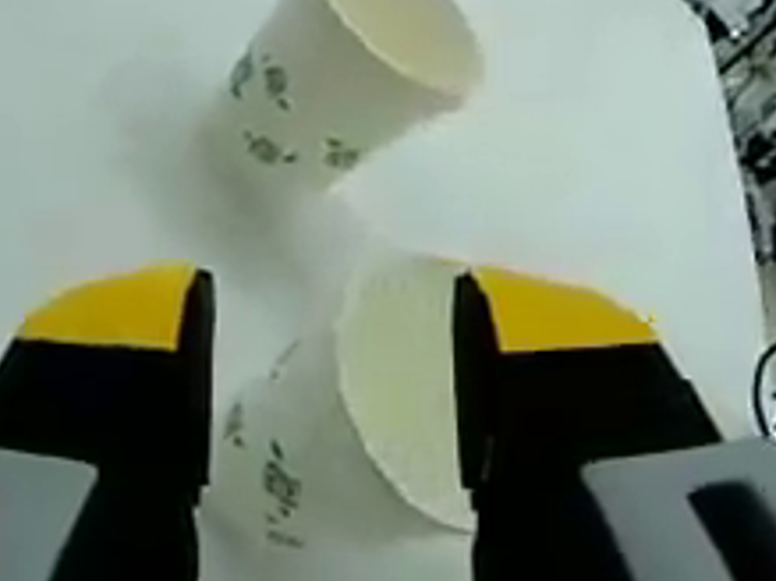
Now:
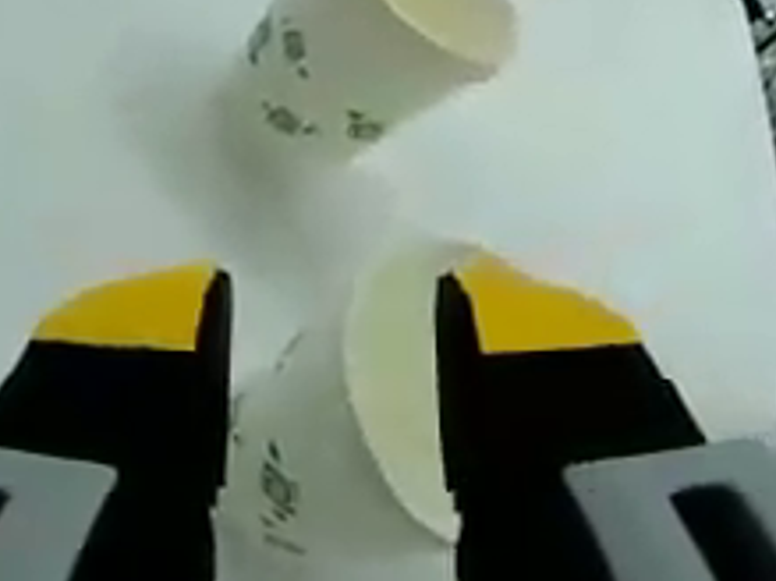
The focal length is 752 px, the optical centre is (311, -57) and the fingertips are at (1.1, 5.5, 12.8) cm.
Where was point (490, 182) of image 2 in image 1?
[460, 207]
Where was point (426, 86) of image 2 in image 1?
[400, 116]
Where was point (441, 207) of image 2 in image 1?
[416, 228]
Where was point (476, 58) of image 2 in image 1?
[445, 88]
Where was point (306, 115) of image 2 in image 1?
[287, 144]
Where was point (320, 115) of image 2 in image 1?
[300, 144]
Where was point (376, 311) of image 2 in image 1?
[369, 319]
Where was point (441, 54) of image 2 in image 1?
[412, 86]
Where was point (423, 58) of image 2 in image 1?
[396, 89]
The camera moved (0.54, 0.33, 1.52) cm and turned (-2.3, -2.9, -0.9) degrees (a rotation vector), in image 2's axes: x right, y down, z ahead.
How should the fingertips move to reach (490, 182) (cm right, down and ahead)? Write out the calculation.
Match in image 1: (460, 207)
Lens distortion: too large to triangulate
Depth: about 32.2 cm
Right of the camera: about 8.1 cm
Down from the camera: about 10.9 cm
Offset = (right, down, depth) - fingertips = (8.1, 10.9, 32.2) - (1.1, 5.5, 12.8) = (7.0, 5.4, 19.4) cm
If I closed now, would that point be between the fingertips? no
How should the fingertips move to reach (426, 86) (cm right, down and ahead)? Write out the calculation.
Match in image 1: (400, 116)
Lens distortion: small
Corrected for the turn = (400, 116) rotated by (2.3, 2.9, 0.9) degrees = (435, 87)
Disparity in x = 435 - 426 = 9 px, too small to triangulate
Depth: about 21.4 cm
Right of the camera: about 3.4 cm
Down from the camera: about 4.2 cm
Offset = (right, down, depth) - fingertips = (3.4, 4.2, 21.4) - (1.1, 5.5, 12.8) = (2.3, -1.3, 8.6) cm
If I closed now, would that point be between the fingertips? no
